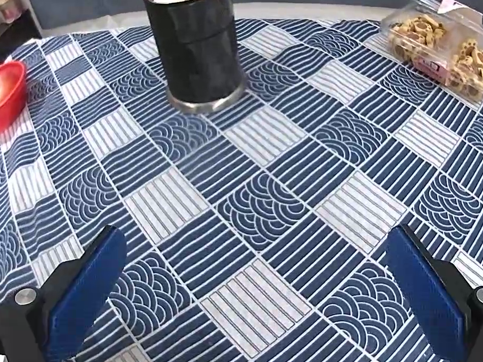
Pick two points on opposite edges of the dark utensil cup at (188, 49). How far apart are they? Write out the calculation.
Physical size ≈ 9.9 cm
Opposite edges: (159, 57), (236, 38)
Apparent size = √((236 - 159)² + (57 - 38)²) = 79 px
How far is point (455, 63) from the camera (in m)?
0.413
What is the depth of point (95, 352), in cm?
23.2
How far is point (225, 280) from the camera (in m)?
0.283
